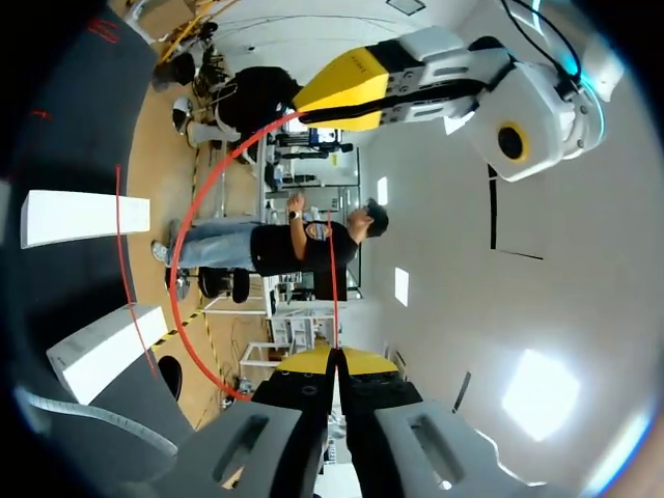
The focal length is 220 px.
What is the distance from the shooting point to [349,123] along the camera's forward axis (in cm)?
11.4

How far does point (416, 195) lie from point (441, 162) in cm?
82.0

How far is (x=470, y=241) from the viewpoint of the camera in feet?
6.087

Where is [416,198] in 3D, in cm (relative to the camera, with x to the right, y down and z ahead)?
(117.2, -81.6, 301.9)

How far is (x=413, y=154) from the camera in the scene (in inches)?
116.35

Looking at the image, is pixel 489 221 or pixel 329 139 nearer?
pixel 489 221

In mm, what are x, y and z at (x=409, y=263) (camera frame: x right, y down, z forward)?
(1159, 148, 3393)

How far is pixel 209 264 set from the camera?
121.4cm

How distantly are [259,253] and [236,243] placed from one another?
0.160 metres

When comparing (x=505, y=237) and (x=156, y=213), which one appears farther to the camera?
(x=505, y=237)

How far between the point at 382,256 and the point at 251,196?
9.875ft

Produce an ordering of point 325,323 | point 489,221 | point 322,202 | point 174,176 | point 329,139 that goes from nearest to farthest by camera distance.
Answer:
point 174,176 → point 489,221 → point 329,139 → point 325,323 → point 322,202

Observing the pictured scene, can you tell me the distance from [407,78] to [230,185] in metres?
3.111

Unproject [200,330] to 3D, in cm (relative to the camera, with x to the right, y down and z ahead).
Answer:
(-133.3, 74.8, 174.1)

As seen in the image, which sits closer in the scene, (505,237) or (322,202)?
(505,237)

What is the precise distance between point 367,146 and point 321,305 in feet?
14.060

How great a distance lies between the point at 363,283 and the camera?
5.985 metres

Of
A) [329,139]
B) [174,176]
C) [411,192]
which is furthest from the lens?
[411,192]

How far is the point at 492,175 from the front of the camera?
142.7 centimetres

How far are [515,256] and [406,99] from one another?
69.04 inches

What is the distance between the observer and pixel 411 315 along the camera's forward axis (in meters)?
3.284

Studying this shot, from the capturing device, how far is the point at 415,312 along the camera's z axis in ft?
10.290

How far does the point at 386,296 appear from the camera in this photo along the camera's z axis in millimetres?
4523
